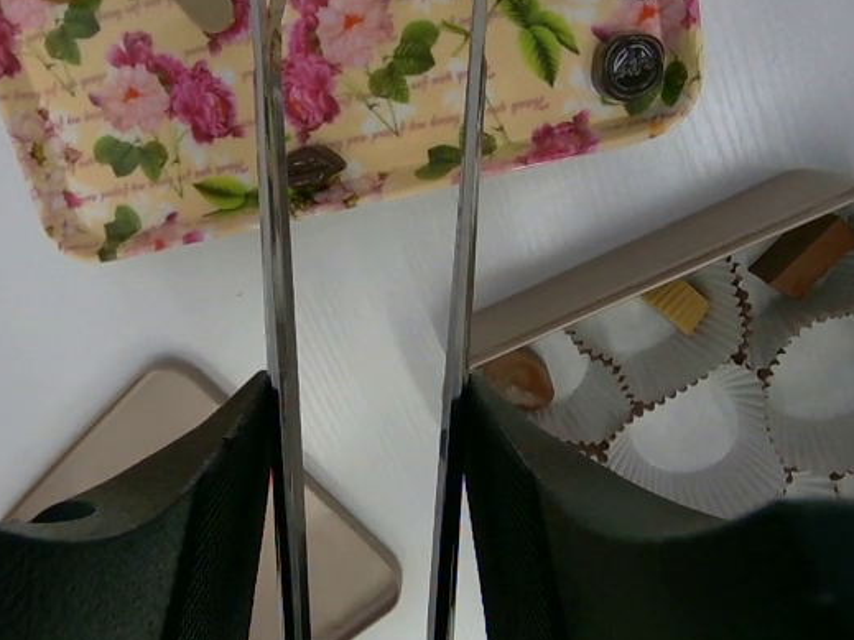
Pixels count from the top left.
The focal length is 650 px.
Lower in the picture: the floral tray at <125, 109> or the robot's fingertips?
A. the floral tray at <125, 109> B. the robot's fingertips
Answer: B. the robot's fingertips
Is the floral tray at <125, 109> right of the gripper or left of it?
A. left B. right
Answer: A. left
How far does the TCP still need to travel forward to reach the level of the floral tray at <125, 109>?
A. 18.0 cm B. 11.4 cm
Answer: A. 18.0 cm
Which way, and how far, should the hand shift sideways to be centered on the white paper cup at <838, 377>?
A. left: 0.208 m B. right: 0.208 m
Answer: B. right: 0.208 m
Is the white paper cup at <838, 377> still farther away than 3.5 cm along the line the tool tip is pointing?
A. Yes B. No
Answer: A. Yes
